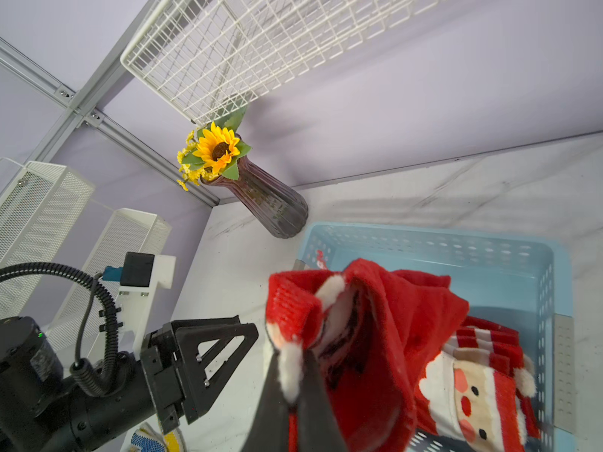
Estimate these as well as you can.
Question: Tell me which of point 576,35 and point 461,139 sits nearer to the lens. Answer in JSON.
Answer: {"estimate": "point 576,35"}

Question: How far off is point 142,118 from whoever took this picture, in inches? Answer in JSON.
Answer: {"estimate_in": 21.8}

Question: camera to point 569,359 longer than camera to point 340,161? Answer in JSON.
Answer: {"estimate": false}

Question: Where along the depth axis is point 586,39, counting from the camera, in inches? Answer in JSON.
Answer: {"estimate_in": 10.8}

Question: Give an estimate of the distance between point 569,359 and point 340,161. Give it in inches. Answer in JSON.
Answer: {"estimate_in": 15.9}

